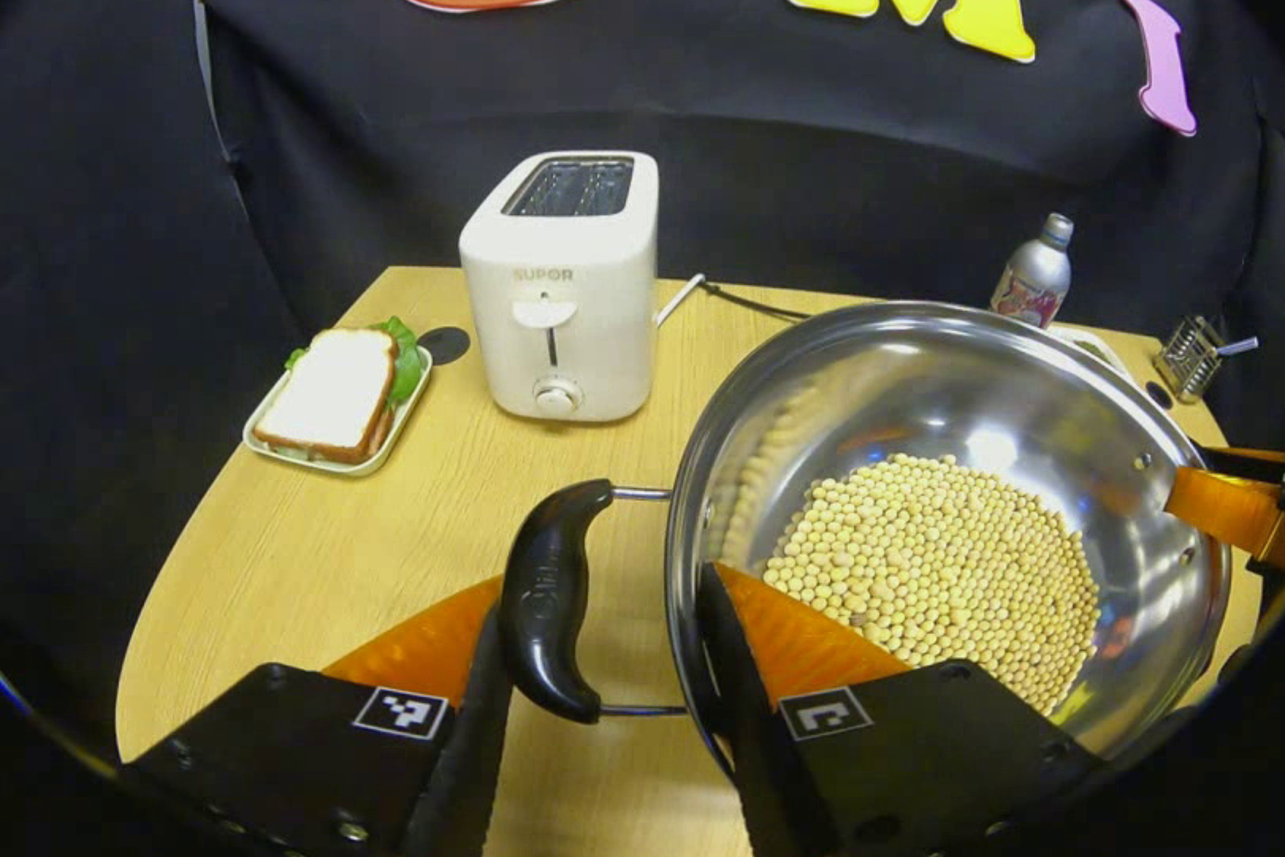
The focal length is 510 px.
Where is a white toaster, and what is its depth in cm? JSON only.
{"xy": [560, 282], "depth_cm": 28.0}
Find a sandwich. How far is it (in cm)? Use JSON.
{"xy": [336, 398], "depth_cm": 32.1}
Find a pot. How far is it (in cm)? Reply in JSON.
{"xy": [943, 528], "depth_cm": 20.9}
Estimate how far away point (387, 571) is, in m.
0.256
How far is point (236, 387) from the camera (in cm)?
53.8
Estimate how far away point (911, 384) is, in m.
0.235
